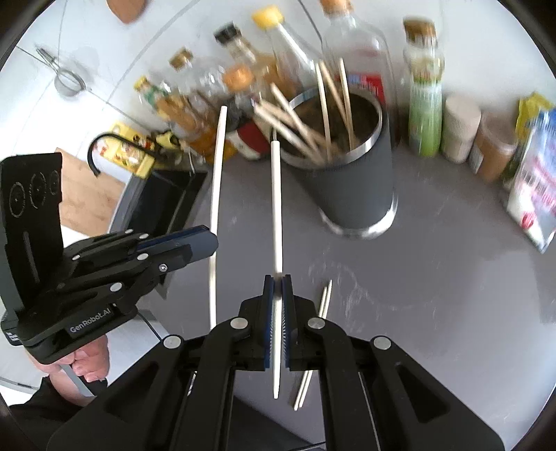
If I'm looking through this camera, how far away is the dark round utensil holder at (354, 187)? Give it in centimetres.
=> 16.6 centimetres
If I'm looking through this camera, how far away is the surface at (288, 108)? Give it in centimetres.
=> 17.3 centimetres
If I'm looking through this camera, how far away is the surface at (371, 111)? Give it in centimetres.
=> 14.9 centimetres
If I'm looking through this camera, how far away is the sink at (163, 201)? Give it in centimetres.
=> 55.6 centimetres
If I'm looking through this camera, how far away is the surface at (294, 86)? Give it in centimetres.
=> 22.3 centimetres
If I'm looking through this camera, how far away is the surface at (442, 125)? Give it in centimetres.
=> 19.3 centimetres
